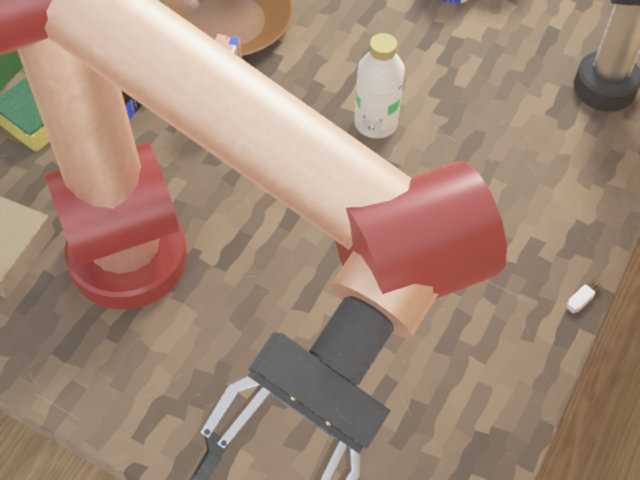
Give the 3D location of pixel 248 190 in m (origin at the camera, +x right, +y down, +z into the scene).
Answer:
(-0.084, -0.058, 1.123)

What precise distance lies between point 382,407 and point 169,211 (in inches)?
13.05

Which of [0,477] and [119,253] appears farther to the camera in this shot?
[0,477]

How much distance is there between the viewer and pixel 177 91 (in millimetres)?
737

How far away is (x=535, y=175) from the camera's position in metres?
1.140

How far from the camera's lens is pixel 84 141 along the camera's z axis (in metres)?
0.860

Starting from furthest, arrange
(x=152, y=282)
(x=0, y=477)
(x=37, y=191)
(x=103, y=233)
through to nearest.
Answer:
(x=0, y=477), (x=37, y=191), (x=152, y=282), (x=103, y=233)

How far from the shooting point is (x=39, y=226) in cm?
105.0

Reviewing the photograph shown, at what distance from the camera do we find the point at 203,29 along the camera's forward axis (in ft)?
4.139

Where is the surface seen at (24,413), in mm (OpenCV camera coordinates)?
(-300, 176, 967)

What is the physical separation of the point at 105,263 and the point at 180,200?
5.66 inches

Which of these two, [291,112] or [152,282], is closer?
[291,112]

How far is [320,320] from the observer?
3.377 ft

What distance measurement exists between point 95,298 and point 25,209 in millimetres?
138

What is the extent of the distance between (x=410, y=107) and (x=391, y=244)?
1.691 ft

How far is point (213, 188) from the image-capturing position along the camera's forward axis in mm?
1124

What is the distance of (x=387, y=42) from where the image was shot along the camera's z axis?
107.1cm

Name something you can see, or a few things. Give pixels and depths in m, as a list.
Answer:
- bottle [379, 88]: 1.094 m
